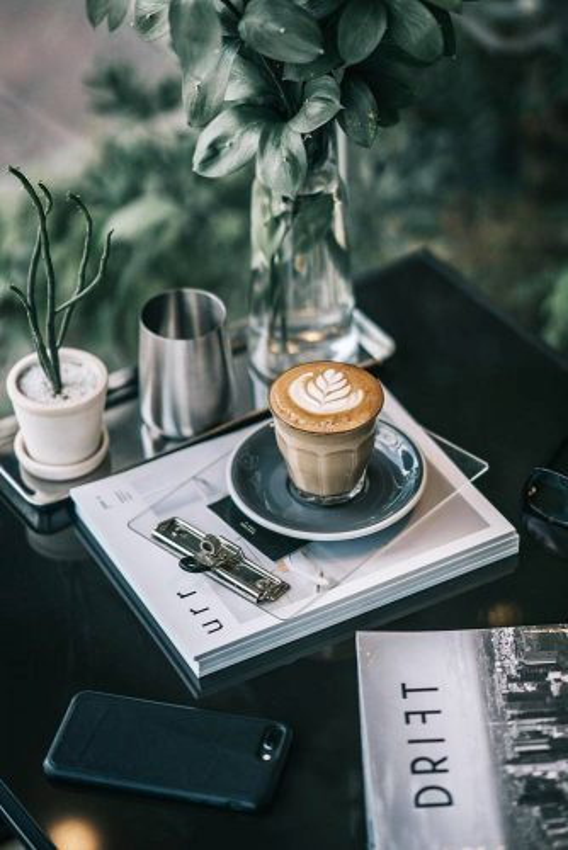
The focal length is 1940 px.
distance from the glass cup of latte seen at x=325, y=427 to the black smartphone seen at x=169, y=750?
0.24 m.

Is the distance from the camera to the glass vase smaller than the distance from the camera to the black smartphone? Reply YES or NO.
NO.

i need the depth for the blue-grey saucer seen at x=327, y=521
1.31 m.

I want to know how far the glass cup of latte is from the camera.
1.27 m.

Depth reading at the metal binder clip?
1.29 m.

